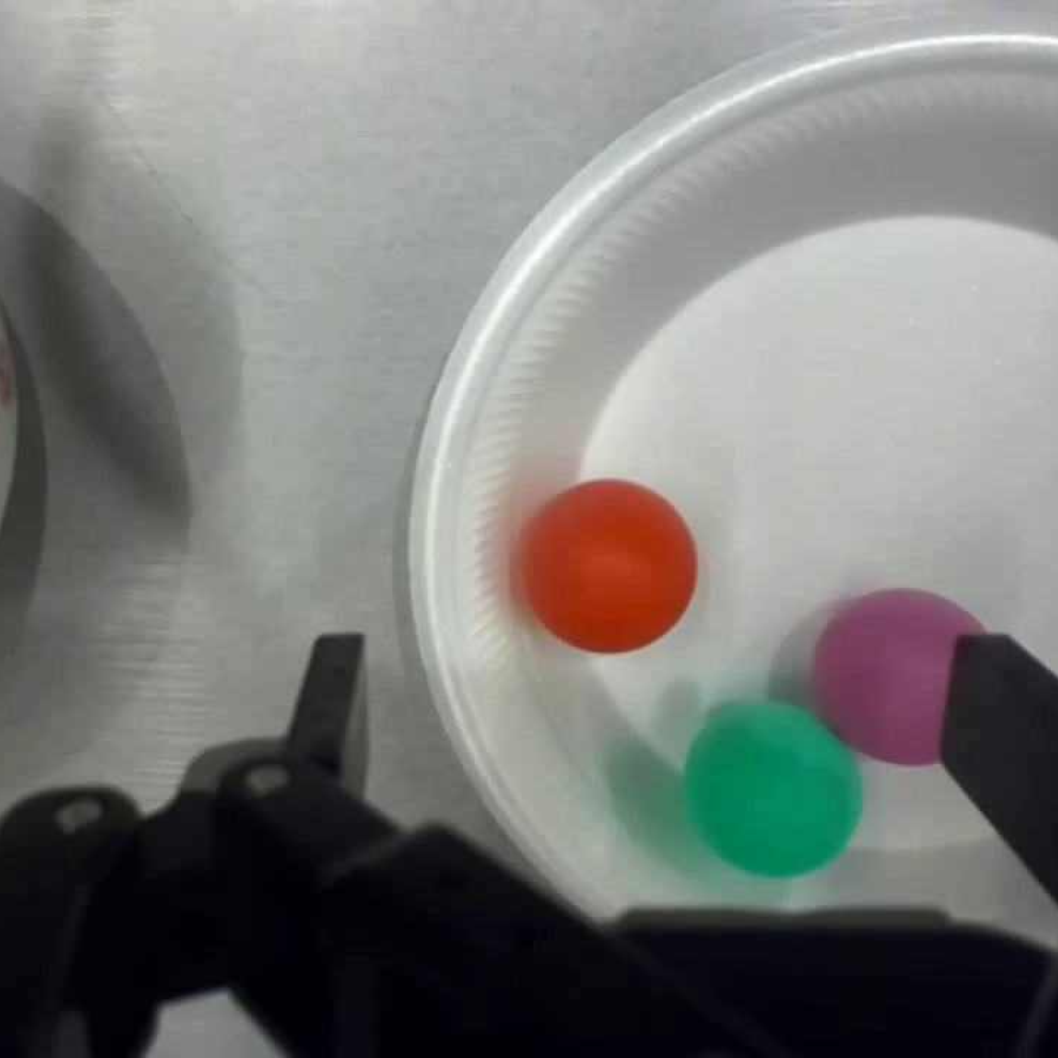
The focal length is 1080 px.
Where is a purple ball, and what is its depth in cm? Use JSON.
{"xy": [888, 676], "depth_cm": 22.9}
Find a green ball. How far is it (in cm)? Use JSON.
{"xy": [773, 791], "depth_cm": 23.3}
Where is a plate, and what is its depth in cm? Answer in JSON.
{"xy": [923, 337], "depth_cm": 24.9}
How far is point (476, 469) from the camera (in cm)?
25.9
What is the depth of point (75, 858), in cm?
10.2
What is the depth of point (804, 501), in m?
0.26
